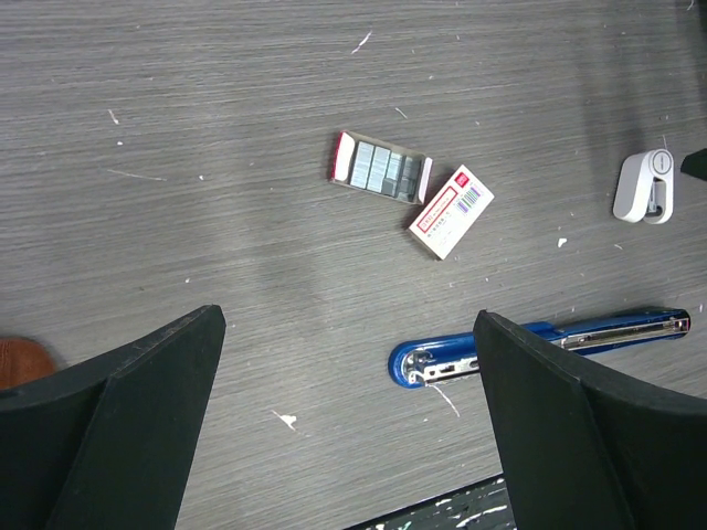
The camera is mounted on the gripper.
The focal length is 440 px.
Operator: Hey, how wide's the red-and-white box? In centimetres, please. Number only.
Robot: 3.6
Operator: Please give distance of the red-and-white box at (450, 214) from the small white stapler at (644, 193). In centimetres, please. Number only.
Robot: 19.0
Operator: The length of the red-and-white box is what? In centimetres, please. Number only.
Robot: 6.8
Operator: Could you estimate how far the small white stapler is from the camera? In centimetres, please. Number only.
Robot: 38.1
